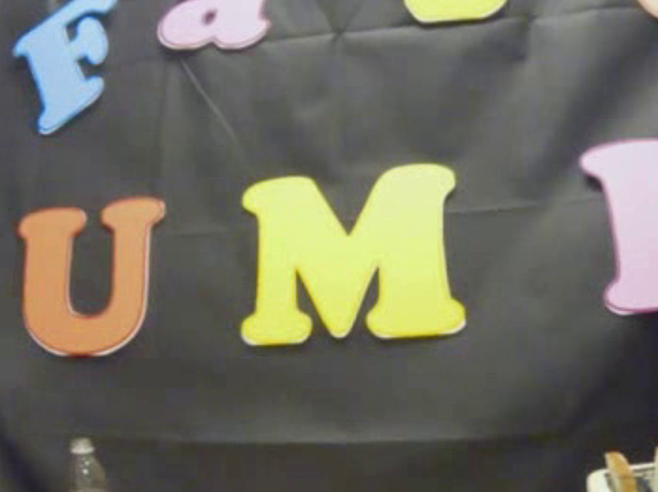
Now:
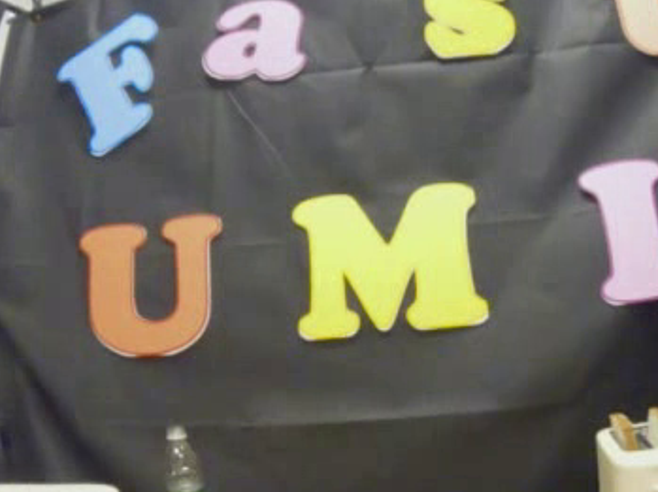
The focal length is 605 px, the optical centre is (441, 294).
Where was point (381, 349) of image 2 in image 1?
[336, 359]
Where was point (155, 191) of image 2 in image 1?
[99, 172]
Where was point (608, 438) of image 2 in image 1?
[601, 484]
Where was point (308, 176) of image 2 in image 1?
[263, 155]
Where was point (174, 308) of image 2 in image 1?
[109, 302]
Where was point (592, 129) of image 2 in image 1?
[598, 104]
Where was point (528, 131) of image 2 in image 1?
[522, 105]
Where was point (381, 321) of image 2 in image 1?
[337, 325]
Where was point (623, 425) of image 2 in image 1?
[621, 467]
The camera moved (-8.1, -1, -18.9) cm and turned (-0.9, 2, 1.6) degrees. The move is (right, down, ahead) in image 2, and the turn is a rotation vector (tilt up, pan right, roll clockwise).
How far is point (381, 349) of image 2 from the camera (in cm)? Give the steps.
Same point in image 1: (336, 359)
Lens distortion: too large to triangulate
Depth ≈ 107.9 cm
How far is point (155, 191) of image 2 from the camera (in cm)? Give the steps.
Same point in image 1: (99, 172)
Lens distortion: too large to triangulate
Depth ≈ 111.0 cm
